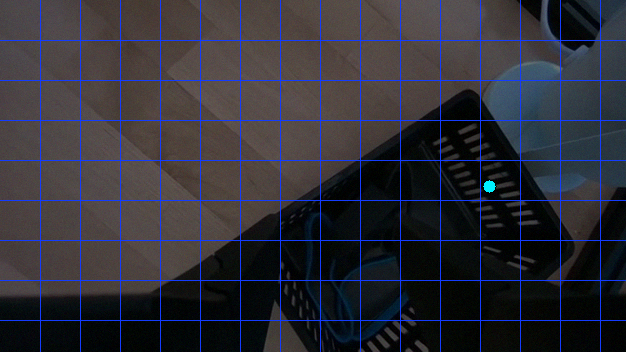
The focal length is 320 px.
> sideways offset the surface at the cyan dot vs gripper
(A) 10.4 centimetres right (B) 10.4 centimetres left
A
